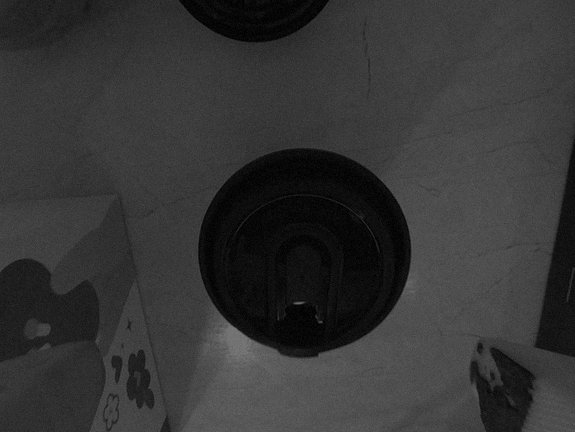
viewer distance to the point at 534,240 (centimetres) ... 24
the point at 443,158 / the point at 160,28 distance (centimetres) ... 19
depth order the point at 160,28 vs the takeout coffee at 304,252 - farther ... point at 160,28
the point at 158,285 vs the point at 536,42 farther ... point at 158,285
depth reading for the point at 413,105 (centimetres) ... 23
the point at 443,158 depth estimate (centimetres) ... 23
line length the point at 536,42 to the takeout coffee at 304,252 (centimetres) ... 19
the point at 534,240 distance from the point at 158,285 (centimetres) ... 26
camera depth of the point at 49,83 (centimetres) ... 23
